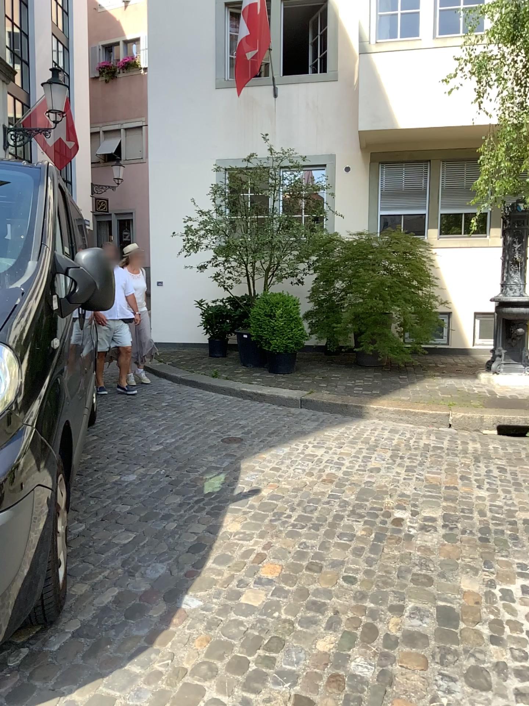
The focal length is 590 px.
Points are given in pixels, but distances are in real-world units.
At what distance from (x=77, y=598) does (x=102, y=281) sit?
1.34 m

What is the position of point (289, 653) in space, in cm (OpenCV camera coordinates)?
(8, 108, 208)

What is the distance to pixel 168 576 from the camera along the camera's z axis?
2605mm

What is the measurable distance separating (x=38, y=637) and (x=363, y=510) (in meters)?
1.87

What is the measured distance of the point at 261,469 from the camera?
414 centimetres

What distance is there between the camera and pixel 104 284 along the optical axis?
104 inches

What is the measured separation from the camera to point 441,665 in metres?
2.04

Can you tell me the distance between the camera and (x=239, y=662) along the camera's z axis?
2.03 meters

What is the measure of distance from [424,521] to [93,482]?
204cm

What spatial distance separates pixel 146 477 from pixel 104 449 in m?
0.72

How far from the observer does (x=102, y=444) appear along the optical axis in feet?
15.0

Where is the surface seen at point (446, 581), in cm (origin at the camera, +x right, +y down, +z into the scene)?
(80, 102, 260)

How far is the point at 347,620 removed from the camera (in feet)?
7.54

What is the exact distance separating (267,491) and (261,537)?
694 mm

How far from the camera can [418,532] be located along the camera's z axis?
10.2 feet

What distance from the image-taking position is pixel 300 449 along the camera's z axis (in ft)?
15.4

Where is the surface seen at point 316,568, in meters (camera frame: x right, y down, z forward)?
(0.24, 1.00, 2.71)
